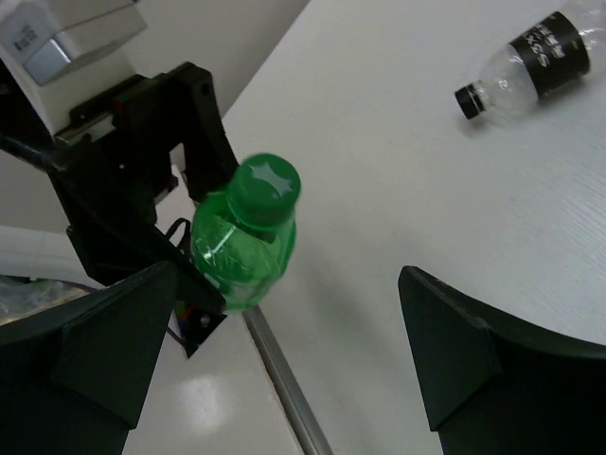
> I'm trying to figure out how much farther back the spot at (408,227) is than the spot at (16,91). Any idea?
196 millimetres
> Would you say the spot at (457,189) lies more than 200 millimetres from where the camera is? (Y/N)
Y
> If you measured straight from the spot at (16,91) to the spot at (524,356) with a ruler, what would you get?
276 millimetres
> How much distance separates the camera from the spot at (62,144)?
189 millimetres
